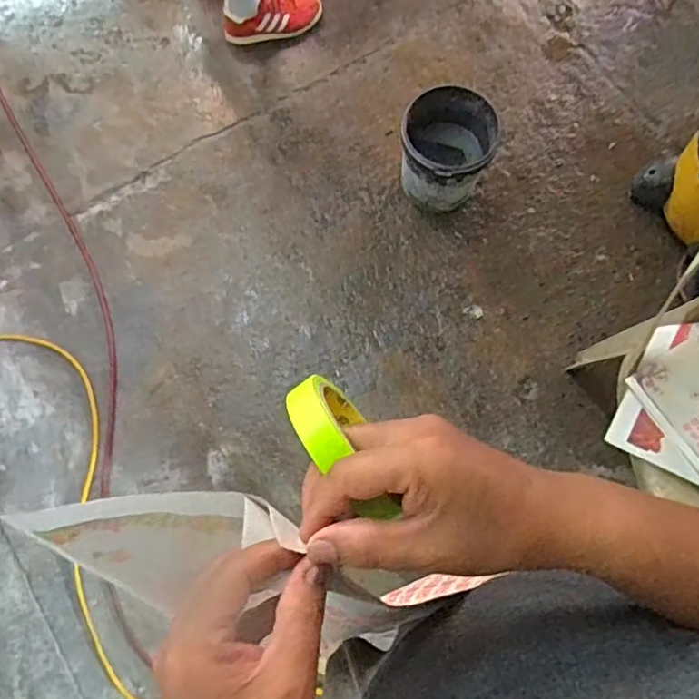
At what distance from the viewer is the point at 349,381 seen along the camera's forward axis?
1.51m

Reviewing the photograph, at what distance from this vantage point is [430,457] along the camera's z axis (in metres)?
0.28

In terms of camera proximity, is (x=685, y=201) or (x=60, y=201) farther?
(x=60, y=201)

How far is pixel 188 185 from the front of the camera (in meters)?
1.67

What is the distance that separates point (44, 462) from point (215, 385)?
0.44 metres

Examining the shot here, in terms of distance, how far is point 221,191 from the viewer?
5.449 ft

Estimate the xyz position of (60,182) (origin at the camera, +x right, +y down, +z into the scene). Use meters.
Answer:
(-0.803, -0.463, 1.674)

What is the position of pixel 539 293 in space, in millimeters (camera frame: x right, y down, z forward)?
(500, -147, 1583)

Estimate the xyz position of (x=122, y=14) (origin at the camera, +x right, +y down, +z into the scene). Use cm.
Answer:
(-70.9, -104.5, 187.7)

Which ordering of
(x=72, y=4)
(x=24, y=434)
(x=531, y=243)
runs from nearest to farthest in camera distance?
(x=24, y=434), (x=531, y=243), (x=72, y=4)

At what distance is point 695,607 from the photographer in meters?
0.31

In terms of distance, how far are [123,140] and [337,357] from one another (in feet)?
2.92

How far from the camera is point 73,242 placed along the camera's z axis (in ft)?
5.32

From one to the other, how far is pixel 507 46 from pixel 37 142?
1.40 meters

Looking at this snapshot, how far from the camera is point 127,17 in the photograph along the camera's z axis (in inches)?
73.83

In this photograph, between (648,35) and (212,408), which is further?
(648,35)

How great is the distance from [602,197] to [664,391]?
0.81 m

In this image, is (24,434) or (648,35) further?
(648,35)

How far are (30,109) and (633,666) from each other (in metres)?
1.98

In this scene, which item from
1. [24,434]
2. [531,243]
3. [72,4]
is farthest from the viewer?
[72,4]

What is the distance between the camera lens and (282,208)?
1.65m

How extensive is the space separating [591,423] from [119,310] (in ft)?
3.99

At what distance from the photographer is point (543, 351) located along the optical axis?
60.24 inches
